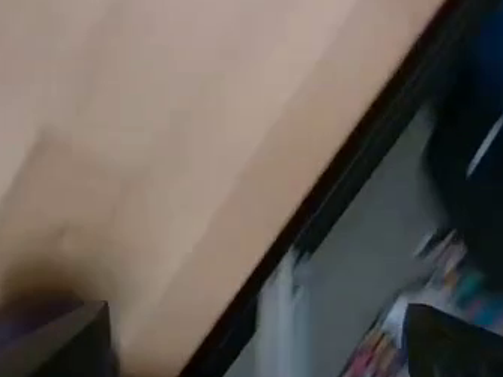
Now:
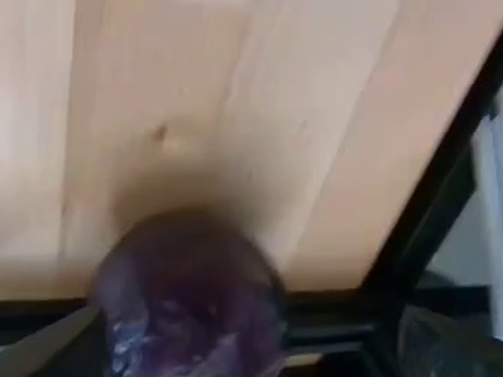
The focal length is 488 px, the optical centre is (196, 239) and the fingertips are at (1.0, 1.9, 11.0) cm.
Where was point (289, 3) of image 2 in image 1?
[160, 175]
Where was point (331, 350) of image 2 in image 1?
out of view
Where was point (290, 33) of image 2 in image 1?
[158, 193]
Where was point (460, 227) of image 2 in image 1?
[243, 358]
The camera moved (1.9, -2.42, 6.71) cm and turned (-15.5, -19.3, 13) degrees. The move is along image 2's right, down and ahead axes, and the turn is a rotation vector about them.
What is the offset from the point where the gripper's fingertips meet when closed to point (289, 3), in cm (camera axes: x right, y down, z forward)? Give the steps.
Same point in image 1: (160, 175)
Lens distortion: small, but the parallax is too slight for a reliable depth
Depth by eye: about 14.1 cm
Right of the camera = (x - centre x) * depth / focal length = (289 - 196) * 14.1 / 488 = 2.7 cm
Down from the camera = (y - centre y) * depth / focal length = (3 - 239) * 14.1 / 488 = -6.8 cm
From the fingertips = (right, down, depth) - fingertips = (2.7, -6.8, 14.1) - (1.0, 1.9, 11.0) = (1.7, -8.7, 3.1) cm
Would closing now pinch that exact spot? no
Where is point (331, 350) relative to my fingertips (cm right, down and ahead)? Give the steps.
Same point in image 1: out of view, so can't triangulate
Depth by eye: about 22.7 cm
Right of the camera = (x - centre x) * depth / focal length = (331 - 196) * 22.7 / 488 = 6.3 cm
Down from the camera = (y - centre y) * depth / focal length = (350 - 239) * 22.7 / 488 = 5.2 cm
From the fingertips = (right, down, depth) - fingertips = (6.3, 5.2, 22.7) - (1.0, 1.9, 11.0) = (5.3, 3.3, 11.7) cm
Would closing now pinch that exact spot? no
